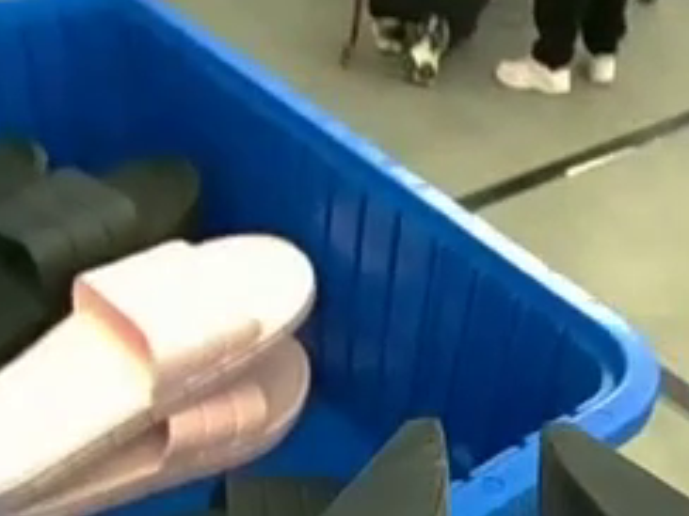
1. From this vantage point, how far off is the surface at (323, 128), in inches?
22.9 in, roughly.
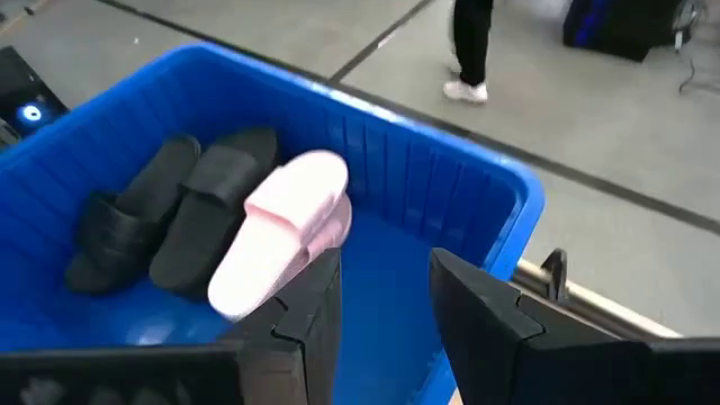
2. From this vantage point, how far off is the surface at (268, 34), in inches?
107.5 in, roughly.
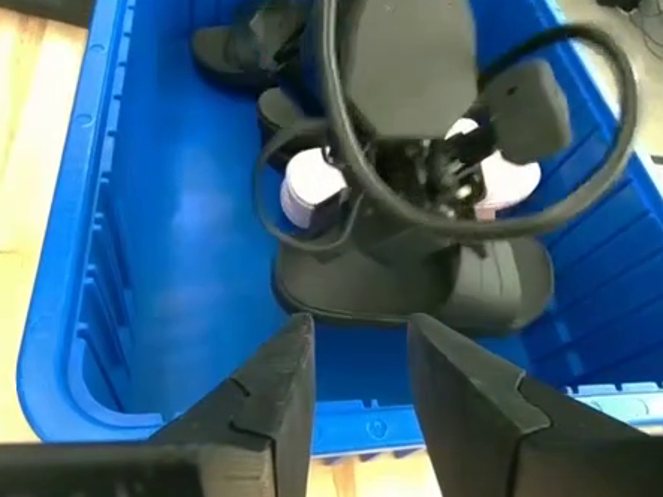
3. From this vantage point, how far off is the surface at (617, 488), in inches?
1.8 in, roughly.
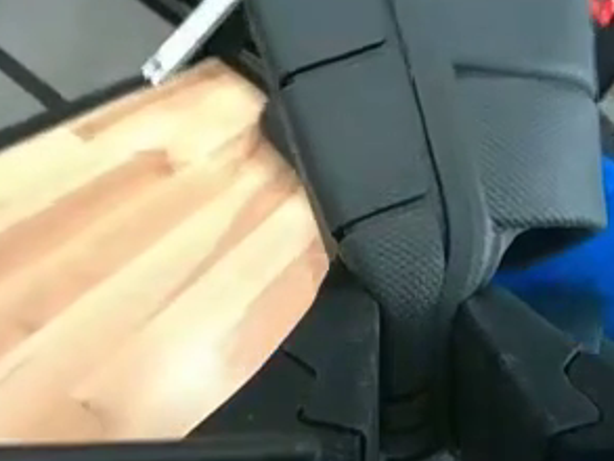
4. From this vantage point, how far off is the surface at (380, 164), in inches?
3.8 in, roughly.
